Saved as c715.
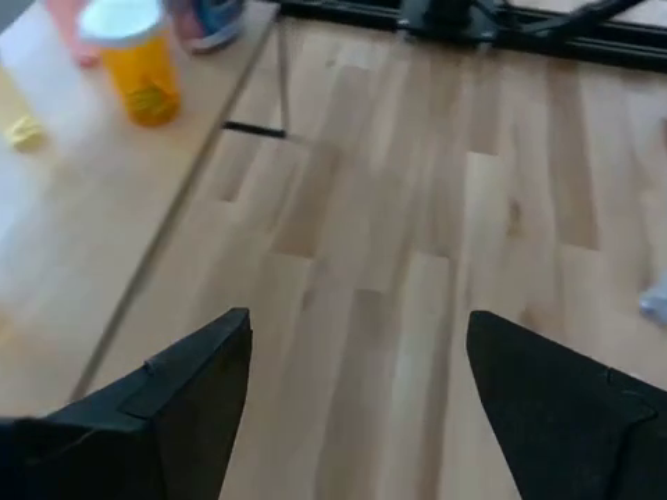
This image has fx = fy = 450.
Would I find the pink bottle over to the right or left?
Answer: left
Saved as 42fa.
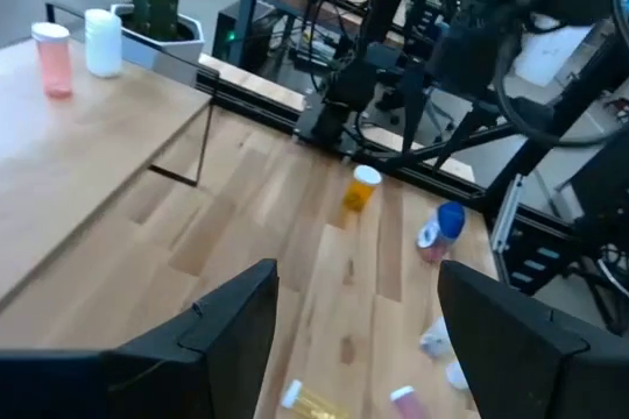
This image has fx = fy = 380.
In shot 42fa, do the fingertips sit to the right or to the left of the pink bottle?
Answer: right
